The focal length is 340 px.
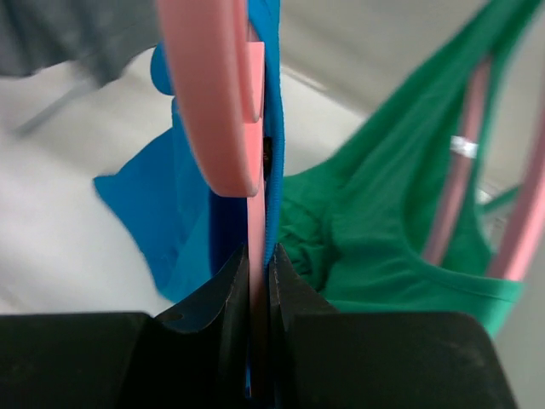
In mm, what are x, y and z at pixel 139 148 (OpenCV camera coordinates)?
(-273, -118, 679)

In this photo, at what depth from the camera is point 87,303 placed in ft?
1.860

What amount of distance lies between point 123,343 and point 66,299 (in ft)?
2.121

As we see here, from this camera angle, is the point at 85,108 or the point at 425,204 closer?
the point at 425,204

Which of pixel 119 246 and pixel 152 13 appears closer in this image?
pixel 152 13

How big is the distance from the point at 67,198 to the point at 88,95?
9.18 inches

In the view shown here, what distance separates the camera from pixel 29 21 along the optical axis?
1.213 ft

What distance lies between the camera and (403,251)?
0.307 meters

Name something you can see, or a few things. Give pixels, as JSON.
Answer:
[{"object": "pink hanger", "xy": [221, 94]}]

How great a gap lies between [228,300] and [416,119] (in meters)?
0.401

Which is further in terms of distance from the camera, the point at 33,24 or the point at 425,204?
the point at 33,24

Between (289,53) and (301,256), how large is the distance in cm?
49.7

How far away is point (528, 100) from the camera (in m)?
0.586

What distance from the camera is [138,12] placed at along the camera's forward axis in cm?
41.7

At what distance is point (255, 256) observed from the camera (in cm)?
12.2

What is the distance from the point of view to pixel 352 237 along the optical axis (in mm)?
494

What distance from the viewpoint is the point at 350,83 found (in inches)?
30.70

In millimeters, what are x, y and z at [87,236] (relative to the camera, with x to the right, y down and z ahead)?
(-338, 53, 605)
